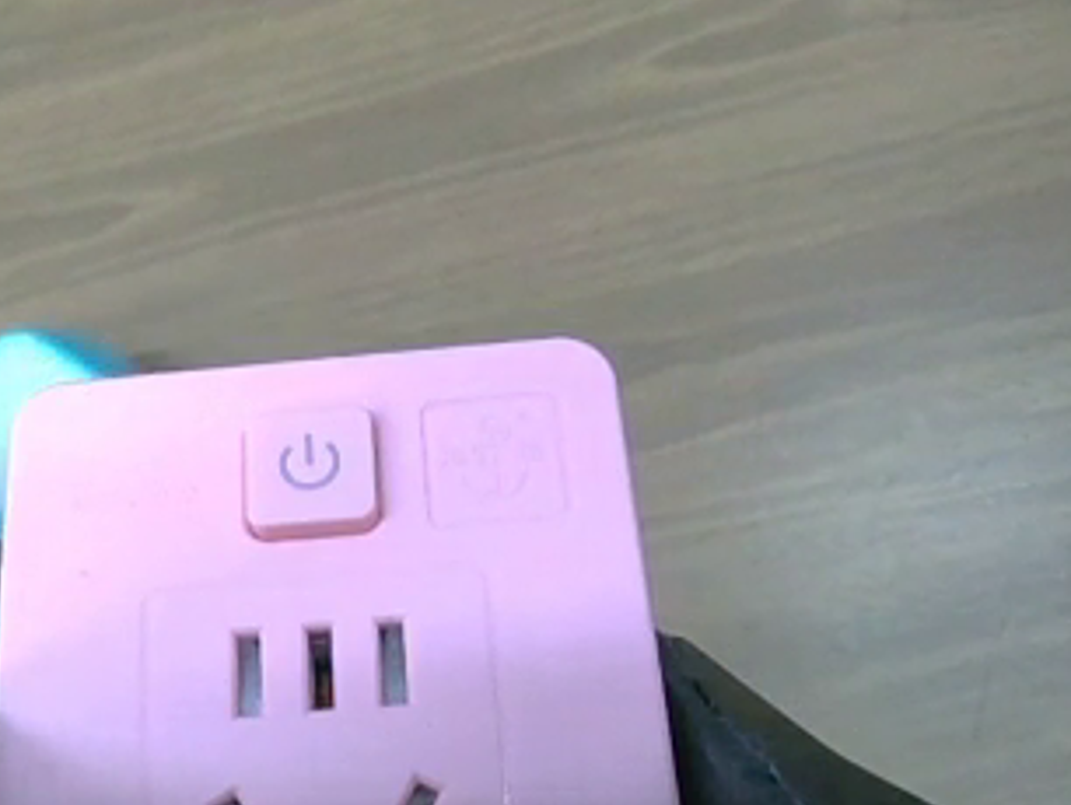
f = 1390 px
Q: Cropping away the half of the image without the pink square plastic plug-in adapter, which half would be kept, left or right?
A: left
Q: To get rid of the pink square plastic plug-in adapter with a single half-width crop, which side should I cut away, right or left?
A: left
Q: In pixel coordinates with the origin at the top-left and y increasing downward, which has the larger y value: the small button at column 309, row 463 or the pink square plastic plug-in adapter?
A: the pink square plastic plug-in adapter
